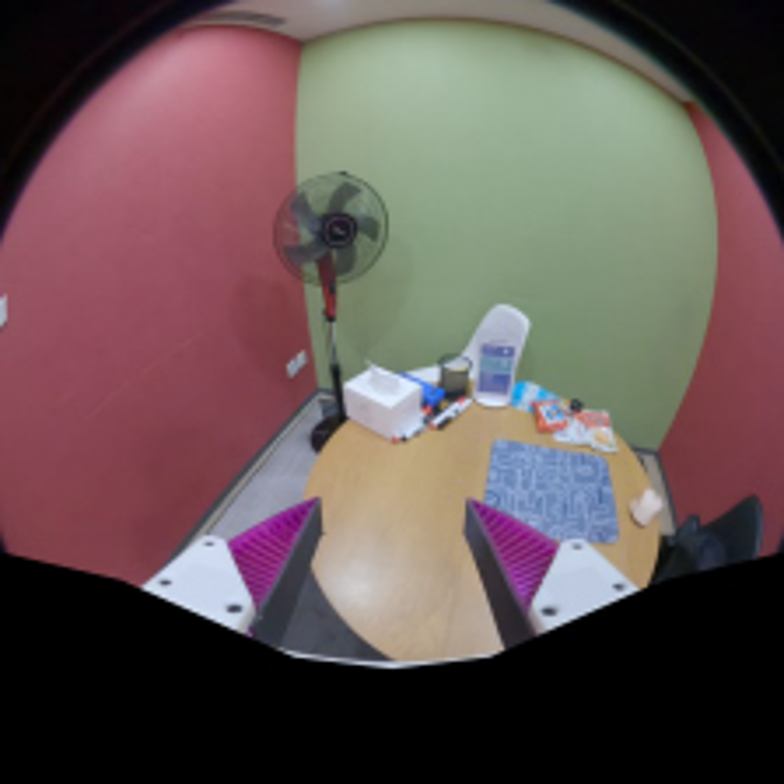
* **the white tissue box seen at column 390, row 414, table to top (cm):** 9.4
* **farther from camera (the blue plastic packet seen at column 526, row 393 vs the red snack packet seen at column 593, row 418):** blue plastic packet
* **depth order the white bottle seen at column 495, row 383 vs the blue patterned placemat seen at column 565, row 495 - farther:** white bottle
